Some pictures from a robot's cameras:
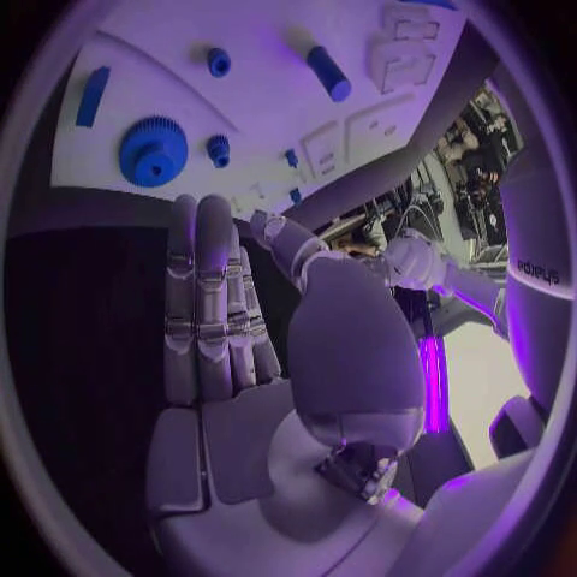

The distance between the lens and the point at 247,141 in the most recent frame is 15.3 cm.
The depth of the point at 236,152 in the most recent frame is 16.2 cm.
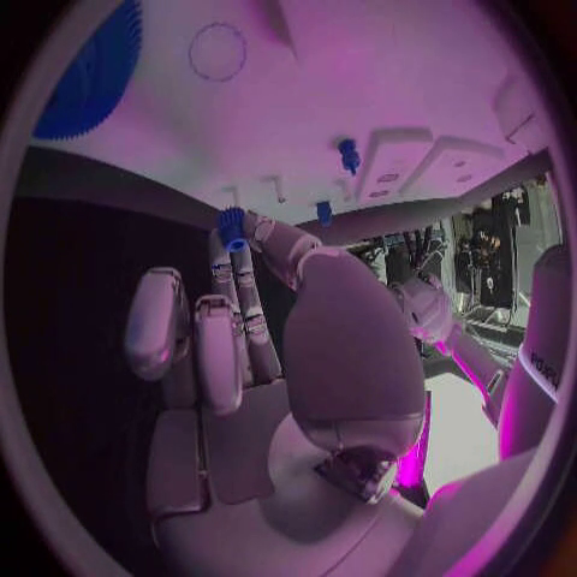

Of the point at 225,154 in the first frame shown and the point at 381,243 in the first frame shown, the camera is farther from the point at 381,243 in the first frame shown.
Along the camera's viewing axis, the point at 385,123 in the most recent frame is 7.9 cm out.
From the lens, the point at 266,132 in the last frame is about 9.3 cm away.
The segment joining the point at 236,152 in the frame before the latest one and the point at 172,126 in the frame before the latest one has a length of 8.6 cm.
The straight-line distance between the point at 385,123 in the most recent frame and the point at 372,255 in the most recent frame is 159.1 cm.
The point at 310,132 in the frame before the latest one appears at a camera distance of 16.8 cm.
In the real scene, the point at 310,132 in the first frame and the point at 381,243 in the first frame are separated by 162.1 cm, point to point.
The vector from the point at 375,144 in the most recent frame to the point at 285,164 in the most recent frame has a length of 7.7 cm.
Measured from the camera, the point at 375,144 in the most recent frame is 9.8 cm away.
